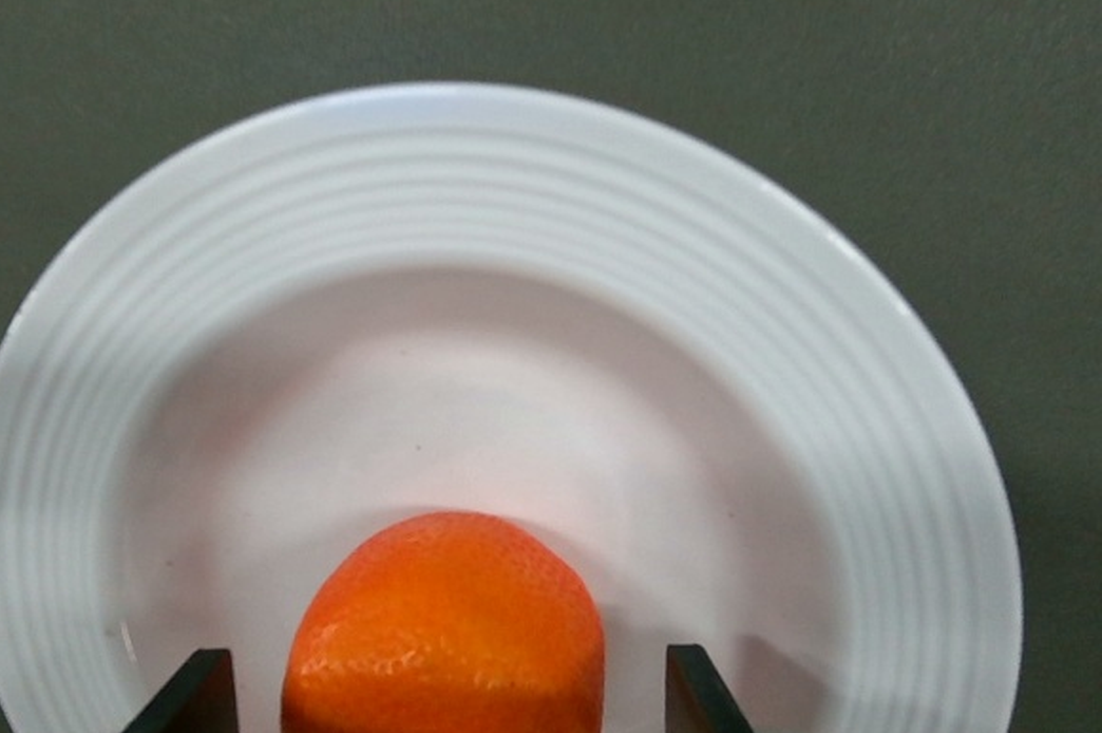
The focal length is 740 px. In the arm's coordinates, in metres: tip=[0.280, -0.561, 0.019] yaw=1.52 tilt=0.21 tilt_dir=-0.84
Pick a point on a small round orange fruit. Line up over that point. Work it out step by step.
Small round orange fruit: at (445, 686)
Going straight down, the gripper lands at: (453, 694)
Offset right in the image: about 0.006 m
Offset up in the image: about 0.022 m
Image right, in the arm's axes = (cos(yaw), sin(yaw)) = (cos(1.52), sin(1.52)) = (0.051, 0.999)
Image up, in the arm's axes = (-sin(yaw), cos(yaw)) = (-0.999, 0.051)
Move = offset right * image right + offset up * image up = 0.006 * (0.051, 0.999) + 0.022 * (-0.999, 0.051) = (-0.022, 0.007) m
New position = tip + move = (0.280, -0.561) + (-0.022, 0.007) = (0.258, -0.554) m
Length of the move = sqrt((-0.022)^2 + 0.007^2) = 0.023 m
Lined up before moving (within 0.02 m)? 0.023 >= 0.02, so no
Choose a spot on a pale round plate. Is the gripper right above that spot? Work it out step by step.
Pale round plate: at (494, 202)
Going straight down, the gripper lands at: (453, 694)
Offset right in the image: about 0.012 m
Offset up in the image: about 0.106 m
Image right, in the arm's axes = (cos(yaw), sin(yaw)) = (cos(1.52), sin(1.52)) = (0.051, 0.999)
Image up, in the arm's axes = (-sin(yaw), cos(yaw)) = (-0.999, 0.051)
Move = offset right * image right + offset up * image up = 0.012 * (0.051, 0.999) + 0.106 * (-0.999, 0.051) = (-0.105, 0.017) m
New position = tip + move = (0.280, -0.561) + (-0.105, 0.017) = (0.175, -0.544) m
Length of the move = sqrt((-0.105)^2 + 0.017^2) = 0.106 m
Lined up (within 0.02 m)? 0.106 >= 0.02, so no
